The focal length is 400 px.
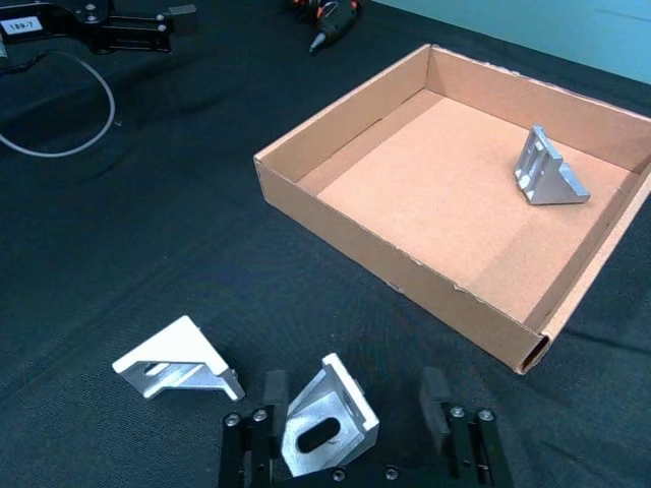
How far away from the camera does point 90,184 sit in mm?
315

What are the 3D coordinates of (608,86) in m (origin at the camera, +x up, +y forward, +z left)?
(0.145, 0.365, -0.261)

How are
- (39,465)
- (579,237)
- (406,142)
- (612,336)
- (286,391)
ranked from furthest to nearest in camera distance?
(406,142)
(579,237)
(612,336)
(39,465)
(286,391)

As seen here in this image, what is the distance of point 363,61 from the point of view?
417 mm

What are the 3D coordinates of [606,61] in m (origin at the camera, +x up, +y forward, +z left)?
(0.282, 0.609, -0.433)

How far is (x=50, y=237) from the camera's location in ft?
0.93

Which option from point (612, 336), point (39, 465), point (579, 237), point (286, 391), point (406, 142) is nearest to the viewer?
point (286, 391)

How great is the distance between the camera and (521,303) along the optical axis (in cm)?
22.9

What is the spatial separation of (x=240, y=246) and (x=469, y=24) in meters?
0.69

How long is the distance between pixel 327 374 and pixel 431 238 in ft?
0.41

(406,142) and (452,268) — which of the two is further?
(406,142)

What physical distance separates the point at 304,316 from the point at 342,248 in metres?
0.05

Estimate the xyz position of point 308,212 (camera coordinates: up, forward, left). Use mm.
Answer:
(21, 259, 10)

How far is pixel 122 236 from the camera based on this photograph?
0.28 meters

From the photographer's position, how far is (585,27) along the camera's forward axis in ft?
1.98

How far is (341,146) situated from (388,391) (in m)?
0.20

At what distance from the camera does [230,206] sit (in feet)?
0.96

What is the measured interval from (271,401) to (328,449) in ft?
0.19

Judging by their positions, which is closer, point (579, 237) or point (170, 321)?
point (170, 321)

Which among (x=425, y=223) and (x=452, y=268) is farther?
(x=425, y=223)

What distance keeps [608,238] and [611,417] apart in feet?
0.29

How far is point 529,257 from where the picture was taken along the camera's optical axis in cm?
24.9

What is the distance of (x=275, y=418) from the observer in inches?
5.36
